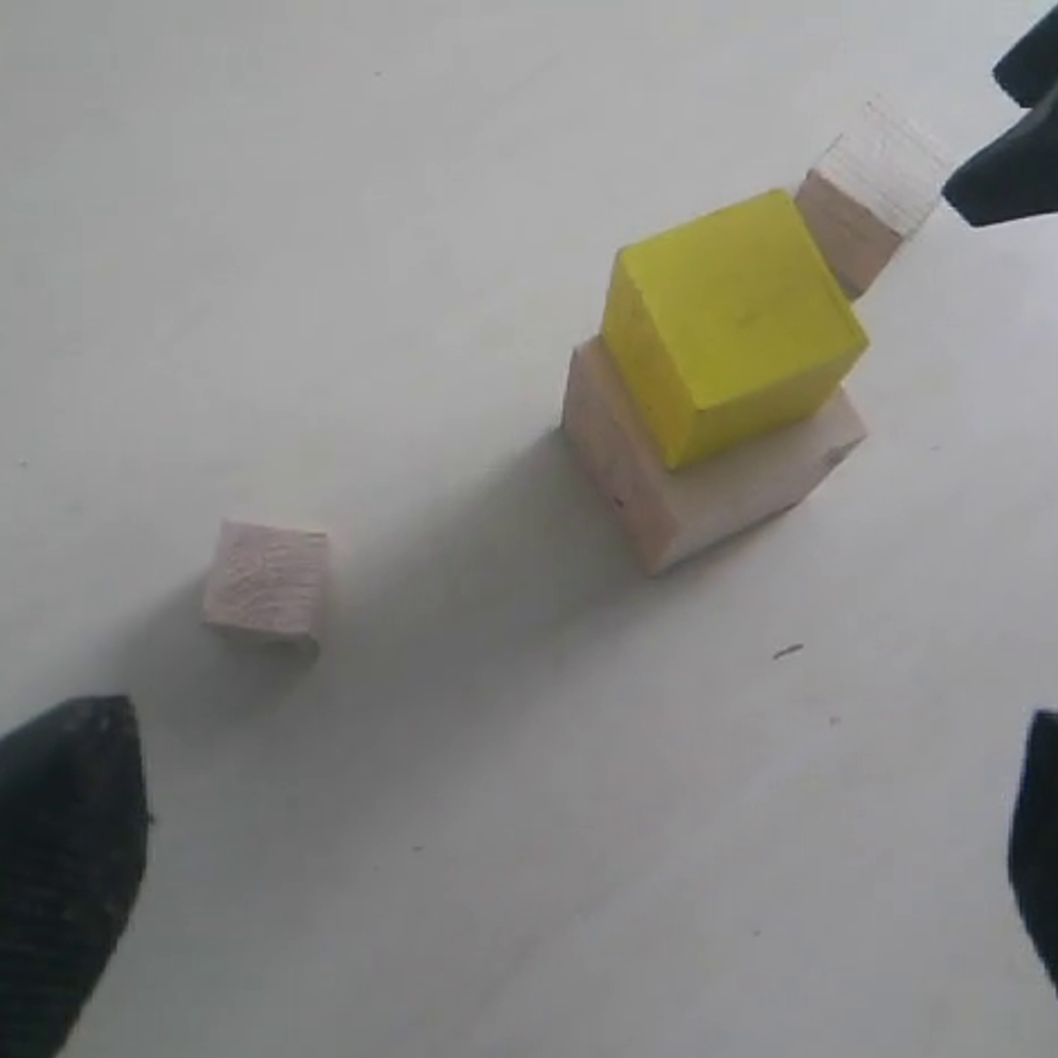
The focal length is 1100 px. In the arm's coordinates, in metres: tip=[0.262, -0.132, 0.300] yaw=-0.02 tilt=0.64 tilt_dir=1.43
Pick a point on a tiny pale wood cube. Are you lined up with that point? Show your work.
Tiny pale wood cube: at (269, 572)
Where the gripper would land if it went straight down: (514, 797)
Gap right in the image ~ -0.092 m
Gap up in the image ~ 0.078 m
Image right, in the arm's axes = (cos(yaw), sin(yaw)) = (cos(-0.02), sin(-0.02)) = (1.000, -0.020)
Image up, in the arm's axes = (-sin(yaw), cos(yaw)) = (0.020, 1.000)
Move = gap right * image right + gap up * image up = -0.092 * (1.000, -0.020) + 0.078 * (0.020, 1.000) = (-0.090, 0.080) m
Target = tip + move = (0.262, -0.132) + (-0.090, 0.080) = (0.172, -0.052) m
Distance to move = sqrt((-0.090)**2 + 0.080**2) = 0.120 m
Lined up (within 0.02 m)? 0.120 >= 0.02, so no
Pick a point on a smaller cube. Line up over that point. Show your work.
Smaller cube: at (874, 185)
Where the gripper would land if it went straight down: (514, 797)
Gap right in the image ~ 0.145 m
Gap up in the image ~ 0.248 m
Image right, in the arm's axes = (cos(yaw), sin(yaw)) = (cos(-0.02), sin(-0.02)) = (1.000, -0.020)
Image up, in the arm's axes = (-sin(yaw), cos(yaw)) = (0.020, 1.000)
Move = gap right * image right + gap up * image up = 0.145 * (1.000, -0.020) + 0.248 * (0.020, 1.000) = (0.150, 0.245) m
Target = tip + move = (0.262, -0.132) + (0.150, 0.245) = (0.412, 0.113) m
Distance to move = sqrt(0.150**2 + 0.245**2) = 0.287 m
Lined up before moving (within 0.02 m)? 0.287 >= 0.02, so no
